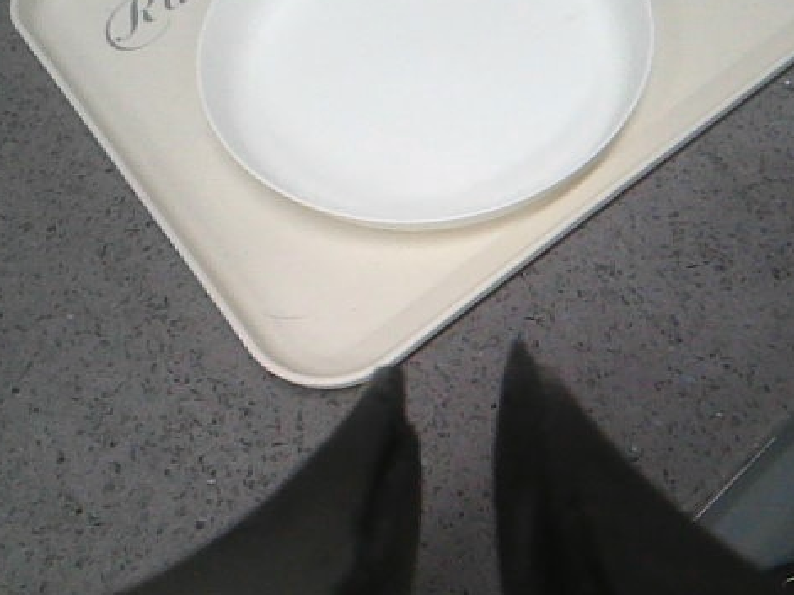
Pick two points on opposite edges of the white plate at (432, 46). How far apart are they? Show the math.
Physical span ≈ 18.1 cm
Opposite edges: (199, 53), (651, 53)
Apparent span = 651 - 199 = 452 px
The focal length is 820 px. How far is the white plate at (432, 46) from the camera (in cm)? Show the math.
Depth = focal length · physical span / apparent span = 820 · 18.1 / 452 = 32.8 cm
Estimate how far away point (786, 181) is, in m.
0.311
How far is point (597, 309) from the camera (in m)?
0.289
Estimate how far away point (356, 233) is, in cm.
31.0
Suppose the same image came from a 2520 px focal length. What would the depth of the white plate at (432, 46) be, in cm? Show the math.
Depth = focal length · physical span / apparent span = 2520 · 18.1 / 452 = 100.9 cm
